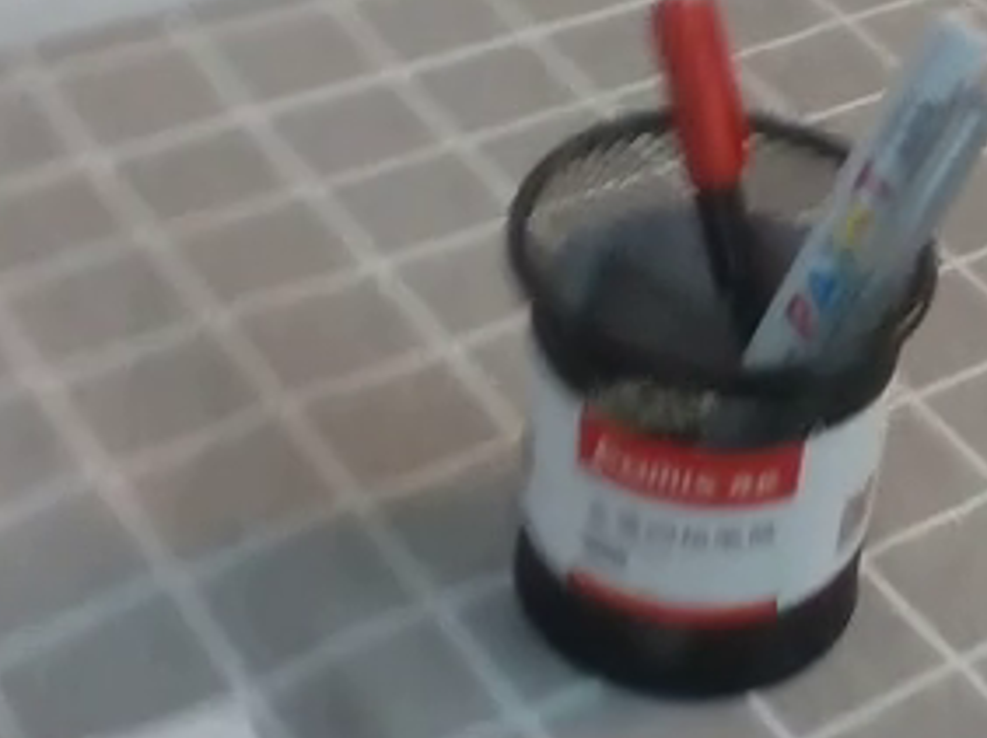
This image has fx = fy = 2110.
### If a cloth is pulled across the picture starting from the right edge, which gets covered first: the blue-grey pen near column 869, row 183 or the red pen near column 701, row 99?
The blue-grey pen

### Viewed from the camera, which direction does the red pen near column 701, row 99 move if it trades places with the blue-grey pen near column 869, row 183: left or right?
Right

